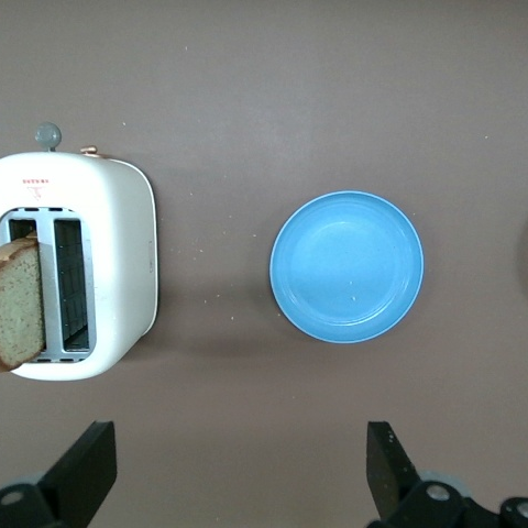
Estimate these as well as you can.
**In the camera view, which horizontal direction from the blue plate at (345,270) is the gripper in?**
left

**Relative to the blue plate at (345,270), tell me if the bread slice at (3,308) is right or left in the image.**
left

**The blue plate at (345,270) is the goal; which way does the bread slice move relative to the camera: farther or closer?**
farther

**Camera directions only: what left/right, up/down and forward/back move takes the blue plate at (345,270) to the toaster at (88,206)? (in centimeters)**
26.8 centimetres to the left, 5.9 centimetres up, 17.3 centimetres back

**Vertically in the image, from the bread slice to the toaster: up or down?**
up

